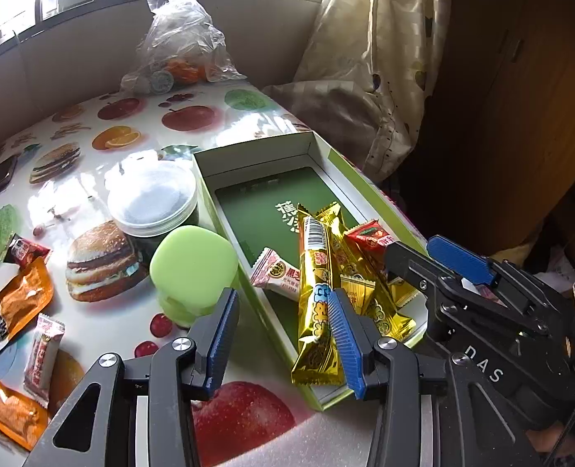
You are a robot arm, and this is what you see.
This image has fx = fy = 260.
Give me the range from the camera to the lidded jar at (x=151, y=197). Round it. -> 16 centimetres
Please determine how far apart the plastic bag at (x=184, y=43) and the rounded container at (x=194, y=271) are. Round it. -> 41 centimetres
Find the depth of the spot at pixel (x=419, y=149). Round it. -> 74 centimetres
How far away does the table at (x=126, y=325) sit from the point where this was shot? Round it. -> 16 centimetres
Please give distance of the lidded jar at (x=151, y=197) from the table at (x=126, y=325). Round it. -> 10 centimetres
